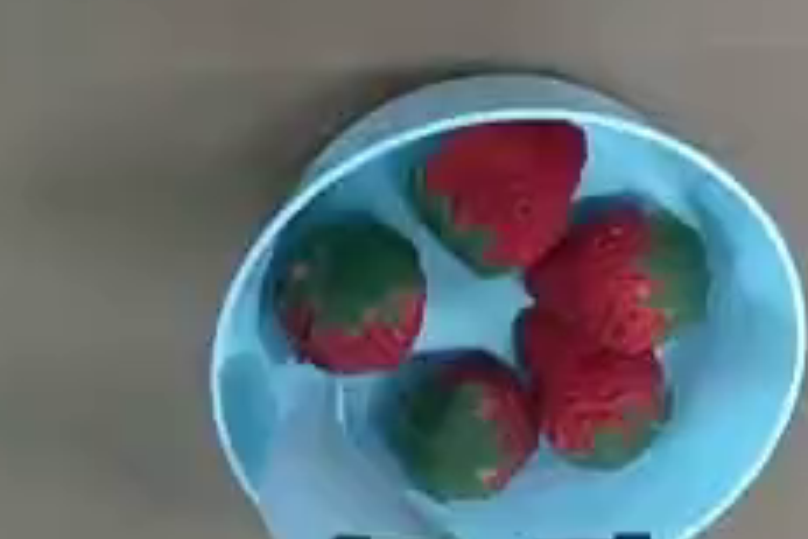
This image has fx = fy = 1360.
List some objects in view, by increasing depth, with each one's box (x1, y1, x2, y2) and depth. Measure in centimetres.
- red strawberry: [413, 122, 588, 273], 26.7 cm
- red strawberry: [273, 217, 427, 374], 27.1 cm
- red strawberry: [525, 203, 710, 354], 27.5 cm
- red strawberry: [514, 308, 672, 469], 29.0 cm
- red strawberry: [388, 350, 535, 500], 29.3 cm

